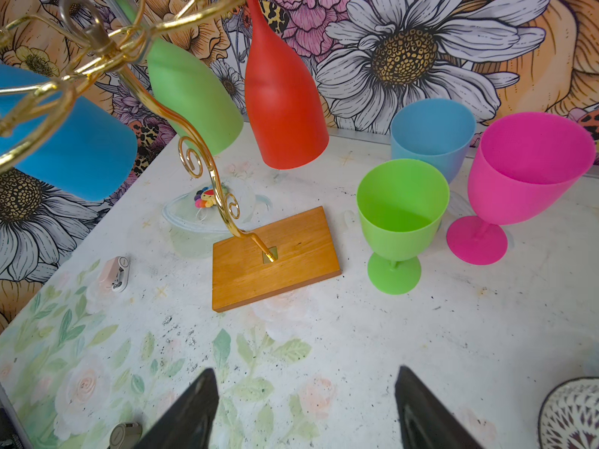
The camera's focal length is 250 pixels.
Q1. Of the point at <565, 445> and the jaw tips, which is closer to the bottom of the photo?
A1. the point at <565, 445>

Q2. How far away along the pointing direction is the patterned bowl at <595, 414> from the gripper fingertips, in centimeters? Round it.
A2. 8 cm

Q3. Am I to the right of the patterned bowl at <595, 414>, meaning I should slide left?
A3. no

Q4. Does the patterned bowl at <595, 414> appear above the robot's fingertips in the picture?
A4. no

